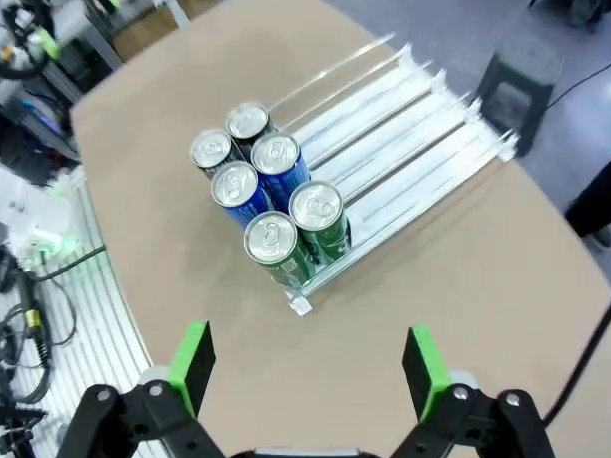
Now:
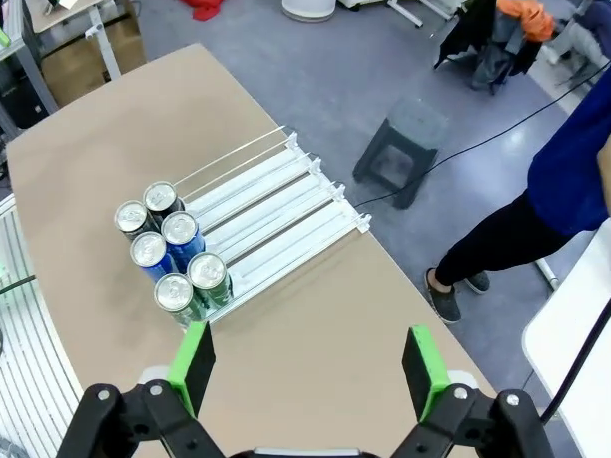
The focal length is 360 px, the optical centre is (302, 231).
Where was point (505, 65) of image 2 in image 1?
[599, 1]
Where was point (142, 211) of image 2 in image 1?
[225, 141]
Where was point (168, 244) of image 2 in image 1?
[260, 175]
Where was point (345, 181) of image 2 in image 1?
hidden
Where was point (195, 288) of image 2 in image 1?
[300, 231]
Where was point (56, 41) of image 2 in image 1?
[126, 18]
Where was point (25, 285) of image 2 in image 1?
[100, 255]
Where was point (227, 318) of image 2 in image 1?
[344, 275]
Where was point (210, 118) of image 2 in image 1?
[303, 43]
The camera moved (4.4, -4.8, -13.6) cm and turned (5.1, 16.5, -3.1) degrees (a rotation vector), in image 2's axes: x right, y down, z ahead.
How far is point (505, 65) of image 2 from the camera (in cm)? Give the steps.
Same point in image 1: (599, 1)
Lens distortion: too large to triangulate
Depth by eye ≈ 196.3 cm
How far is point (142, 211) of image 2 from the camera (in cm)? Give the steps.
Same point in image 1: (225, 141)
Lens distortion: too large to triangulate
Depth by eye ≈ 50.5 cm
